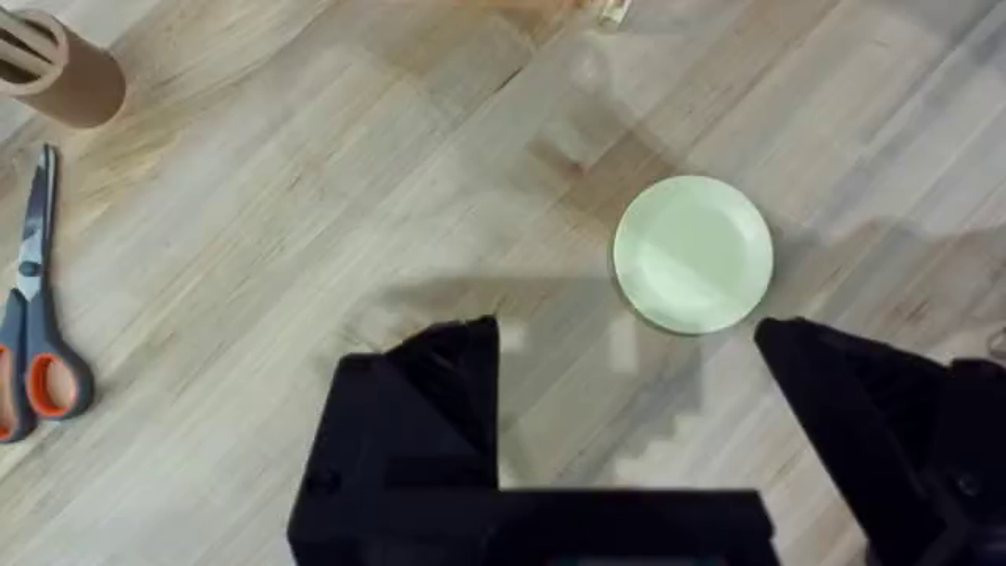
the cream-yellow plate est. width: 117 millimeters
depth to the cream-yellow plate: 415 millimeters
camera range to the cardboard tube: 369 millimeters
